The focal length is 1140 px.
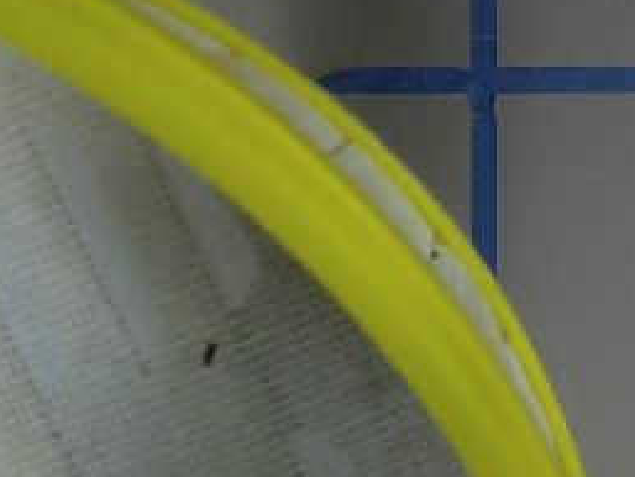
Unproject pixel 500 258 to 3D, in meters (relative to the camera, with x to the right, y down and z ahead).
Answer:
(0.070, 0.007, 0.439)

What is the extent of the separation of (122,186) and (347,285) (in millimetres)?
44

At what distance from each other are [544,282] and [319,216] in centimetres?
34.3

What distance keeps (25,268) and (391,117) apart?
0.292 m

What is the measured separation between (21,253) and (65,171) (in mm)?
12

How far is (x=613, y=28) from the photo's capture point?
16.53 inches

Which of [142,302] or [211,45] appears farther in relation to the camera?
[142,302]

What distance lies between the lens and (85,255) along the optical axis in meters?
0.148

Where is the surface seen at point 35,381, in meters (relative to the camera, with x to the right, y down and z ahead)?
(-0.035, 0.018, 0.153)

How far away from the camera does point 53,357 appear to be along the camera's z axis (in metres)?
0.152

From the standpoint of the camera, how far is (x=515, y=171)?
432 millimetres

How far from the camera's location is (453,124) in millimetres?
430

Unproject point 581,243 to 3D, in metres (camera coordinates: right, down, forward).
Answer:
(0.102, 0.001, 0.437)

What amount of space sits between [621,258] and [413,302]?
34.4 centimetres

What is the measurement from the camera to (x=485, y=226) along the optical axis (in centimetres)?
43.7

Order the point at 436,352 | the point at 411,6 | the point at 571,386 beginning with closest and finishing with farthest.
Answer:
the point at 436,352 < the point at 411,6 < the point at 571,386

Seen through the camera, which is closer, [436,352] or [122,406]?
[436,352]

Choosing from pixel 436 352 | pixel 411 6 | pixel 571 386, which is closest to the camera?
pixel 436 352

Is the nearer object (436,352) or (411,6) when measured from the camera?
(436,352)

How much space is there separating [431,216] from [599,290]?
0.326 metres

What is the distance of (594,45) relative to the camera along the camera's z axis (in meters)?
0.421

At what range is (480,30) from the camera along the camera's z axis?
1.386 feet

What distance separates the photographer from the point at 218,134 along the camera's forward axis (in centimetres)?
10.9
